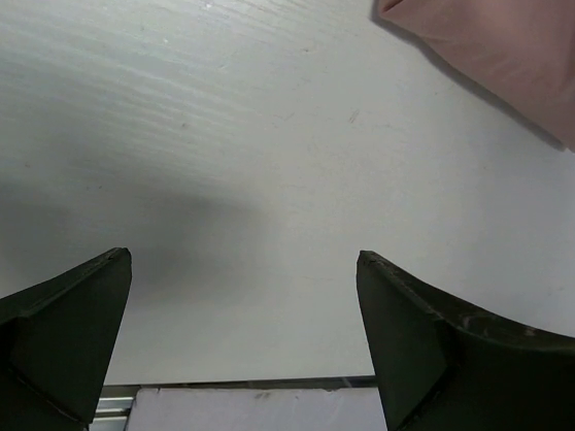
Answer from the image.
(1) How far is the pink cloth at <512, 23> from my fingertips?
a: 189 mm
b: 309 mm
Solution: a
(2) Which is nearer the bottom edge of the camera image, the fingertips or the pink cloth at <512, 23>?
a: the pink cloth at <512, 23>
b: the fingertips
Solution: b
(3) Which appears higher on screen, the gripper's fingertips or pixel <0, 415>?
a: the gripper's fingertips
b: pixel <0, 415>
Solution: a
